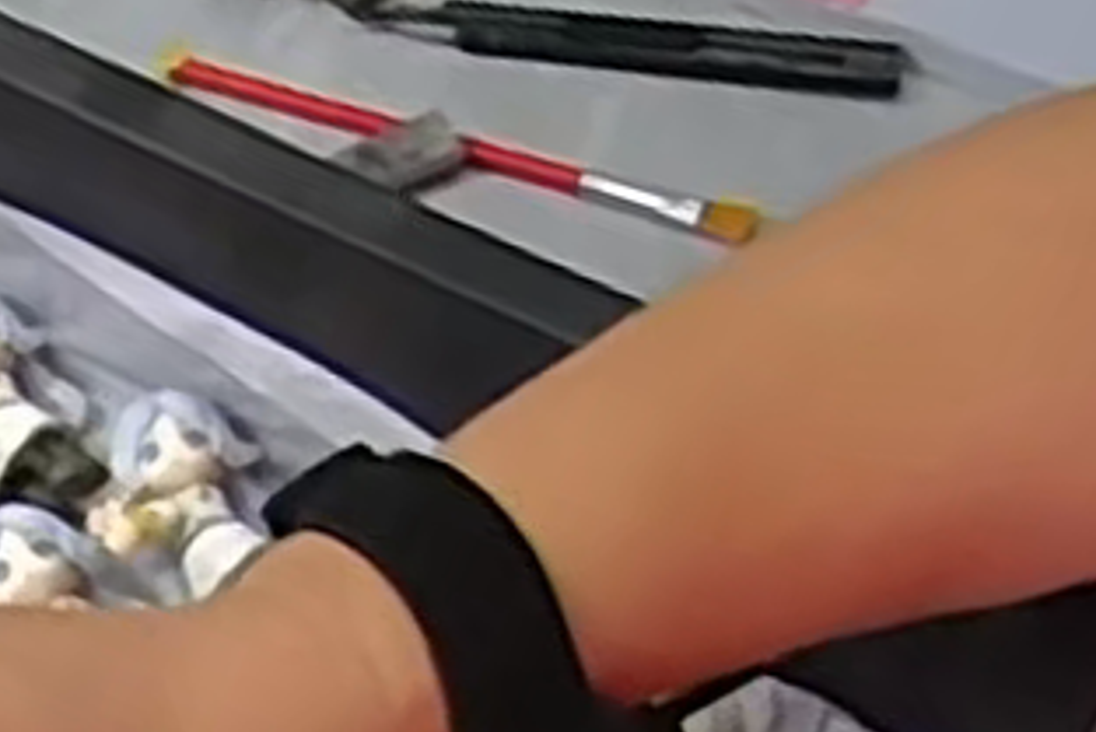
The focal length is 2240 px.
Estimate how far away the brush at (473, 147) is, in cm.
59.2
